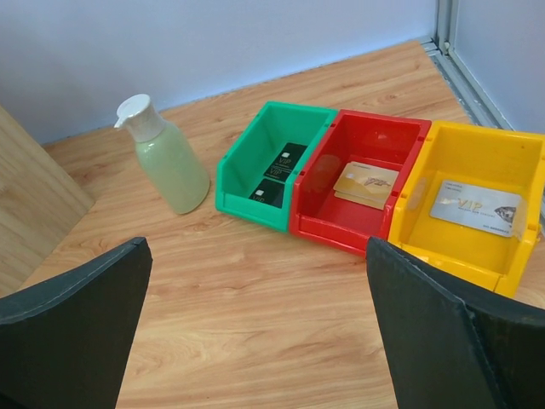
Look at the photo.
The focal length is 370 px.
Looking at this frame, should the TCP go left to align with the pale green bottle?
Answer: yes
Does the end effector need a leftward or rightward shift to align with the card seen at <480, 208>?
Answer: right
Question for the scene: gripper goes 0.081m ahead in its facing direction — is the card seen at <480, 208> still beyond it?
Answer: yes
